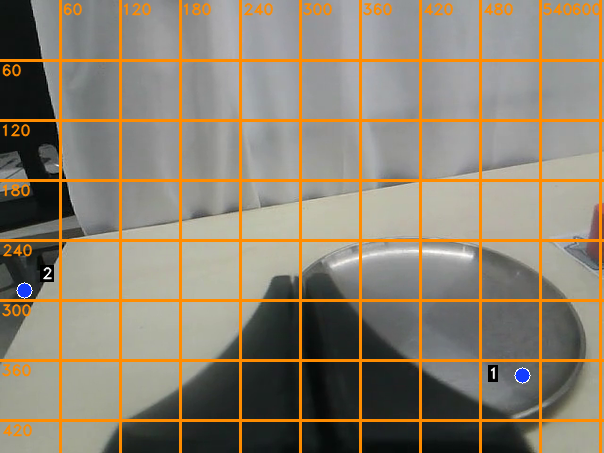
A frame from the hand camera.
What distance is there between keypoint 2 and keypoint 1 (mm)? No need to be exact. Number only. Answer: 847
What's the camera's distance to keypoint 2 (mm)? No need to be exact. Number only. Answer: 865
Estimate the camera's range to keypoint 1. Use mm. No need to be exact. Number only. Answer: 359
